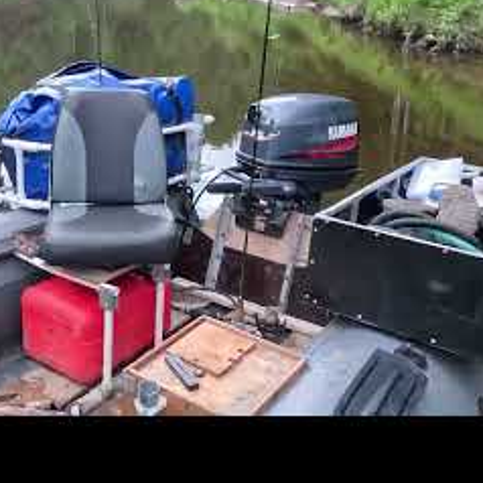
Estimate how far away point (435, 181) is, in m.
2.83
